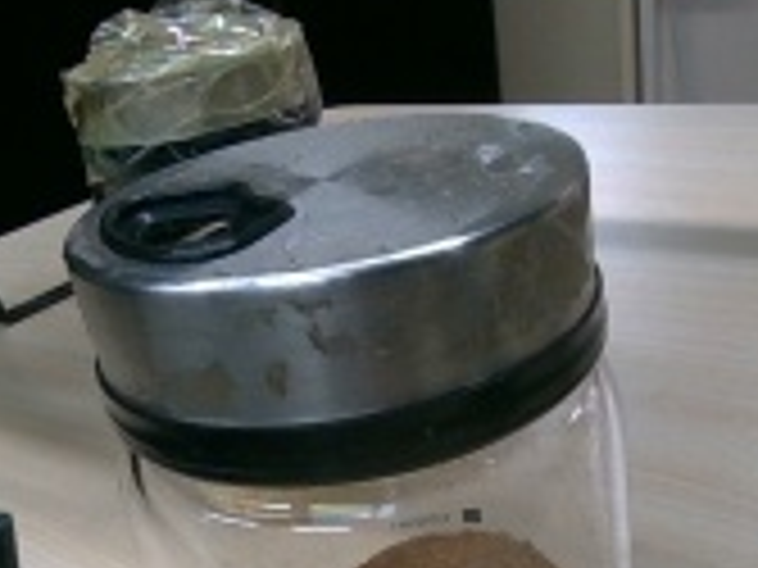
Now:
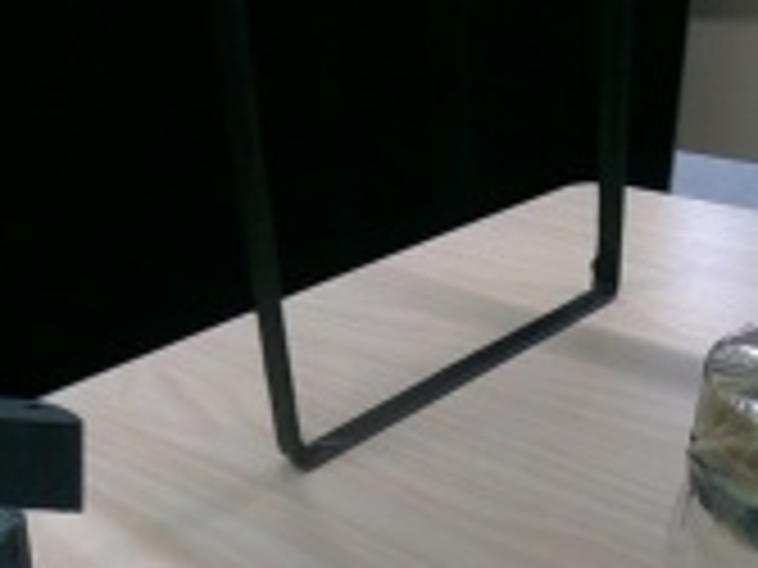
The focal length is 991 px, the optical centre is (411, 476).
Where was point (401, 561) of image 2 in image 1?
[63, 364]
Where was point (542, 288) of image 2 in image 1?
hidden
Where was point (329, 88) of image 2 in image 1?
hidden
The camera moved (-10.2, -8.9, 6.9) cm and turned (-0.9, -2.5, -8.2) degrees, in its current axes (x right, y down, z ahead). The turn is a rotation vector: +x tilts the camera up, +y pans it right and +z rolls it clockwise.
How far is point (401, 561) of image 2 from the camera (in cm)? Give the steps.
Match in image 1: (63, 364)
Lens distortion: small
Corrected for the turn = (63, 364) rotated by (0.9, 2.5, 8.2) degrees = (130, 305)
Disparity in x = 130 - 401 = -271 px
Pixels from centre = 130 - 411 = -281 px
Depth = (focal length * move right - pixels from centre * move ahead) / disparity = (991 * (-10.2) - (-281) * 6.9) / (-271) = (-10108.2 - (-1938.9)) / (-271) = -8169.3 / (-271) = 30.1 cm
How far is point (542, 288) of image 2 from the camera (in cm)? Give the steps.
Match in image 1: hidden, so can't triangulate
Estimated depth ~ 48.1 cm
